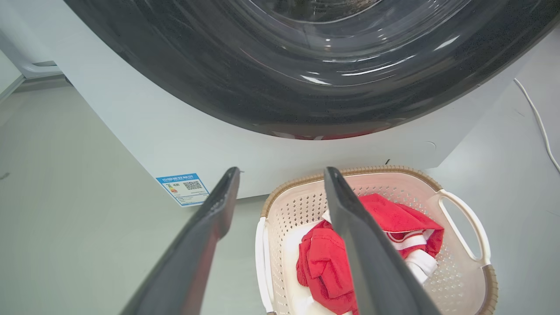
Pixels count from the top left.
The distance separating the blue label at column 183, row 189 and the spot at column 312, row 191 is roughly 0.24 metres.
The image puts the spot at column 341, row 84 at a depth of 0.23 metres.
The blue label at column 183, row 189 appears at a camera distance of 0.40 metres.
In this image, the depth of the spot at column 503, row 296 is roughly 0.36 metres.
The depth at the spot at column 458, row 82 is 0.24 metres.
